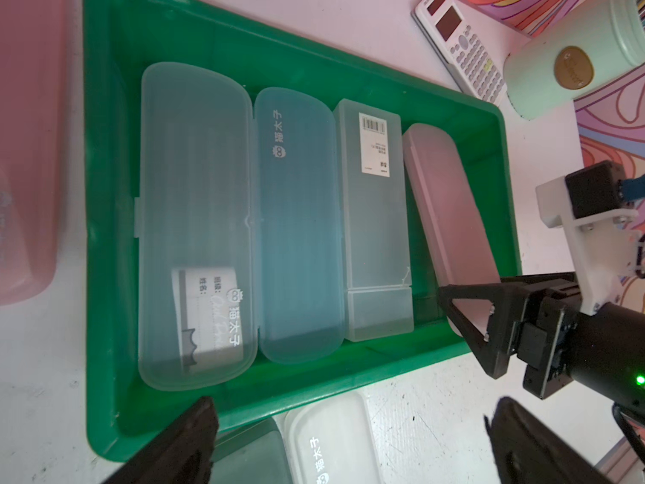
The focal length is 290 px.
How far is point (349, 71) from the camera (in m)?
0.24
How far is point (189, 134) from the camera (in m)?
0.19
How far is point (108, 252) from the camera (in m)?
0.15
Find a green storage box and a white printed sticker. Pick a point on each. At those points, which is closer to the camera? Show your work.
Green storage box: at (137, 33), depth ≈ 17.4 cm
White printed sticker: at (372, 125), depth ≈ 27.9 cm
Compare the depths: 17.4 < 27.9
Closer to the camera: green storage box
